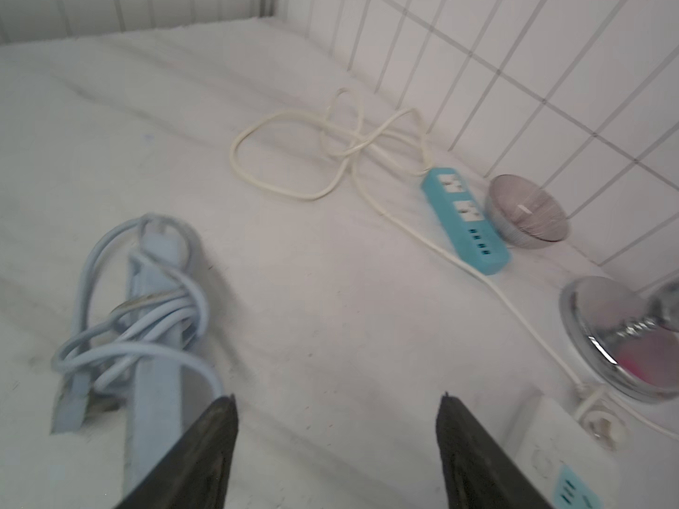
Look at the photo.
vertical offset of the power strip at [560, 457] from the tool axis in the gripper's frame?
19.4 centimeters down.
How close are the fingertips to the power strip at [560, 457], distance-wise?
29.3 centimeters.
